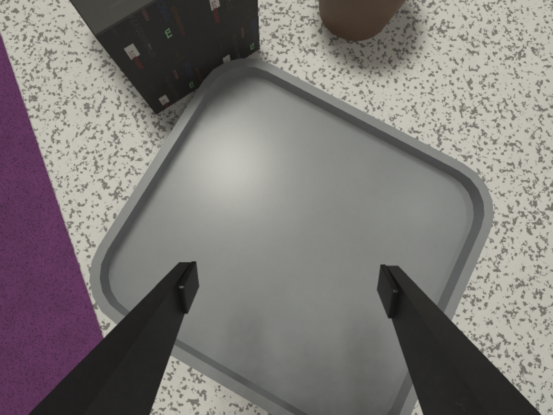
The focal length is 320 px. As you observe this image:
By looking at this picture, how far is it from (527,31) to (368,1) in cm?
17.3

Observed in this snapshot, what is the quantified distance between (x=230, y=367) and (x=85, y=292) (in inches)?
32.98

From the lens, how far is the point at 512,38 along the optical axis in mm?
288

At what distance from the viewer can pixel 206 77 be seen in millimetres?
258

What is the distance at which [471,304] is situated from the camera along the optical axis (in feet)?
0.822

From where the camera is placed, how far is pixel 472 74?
11.09 inches

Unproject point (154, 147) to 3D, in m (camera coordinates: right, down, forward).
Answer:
(-0.101, -0.049, 0.264)

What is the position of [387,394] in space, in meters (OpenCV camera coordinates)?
(0.082, 0.139, 0.236)

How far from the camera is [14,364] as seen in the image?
862mm

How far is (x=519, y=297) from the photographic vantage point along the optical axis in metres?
0.252

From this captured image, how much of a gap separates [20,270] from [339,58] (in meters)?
1.043

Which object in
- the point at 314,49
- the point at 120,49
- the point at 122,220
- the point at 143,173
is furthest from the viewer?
the point at 314,49

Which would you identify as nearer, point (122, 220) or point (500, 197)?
point (122, 220)

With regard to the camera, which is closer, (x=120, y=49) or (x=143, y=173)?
(x=120, y=49)

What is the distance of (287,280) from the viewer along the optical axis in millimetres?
247

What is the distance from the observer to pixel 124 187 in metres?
0.258

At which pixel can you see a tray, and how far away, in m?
[293,241], 0.252 m

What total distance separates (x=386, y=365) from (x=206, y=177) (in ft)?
0.657
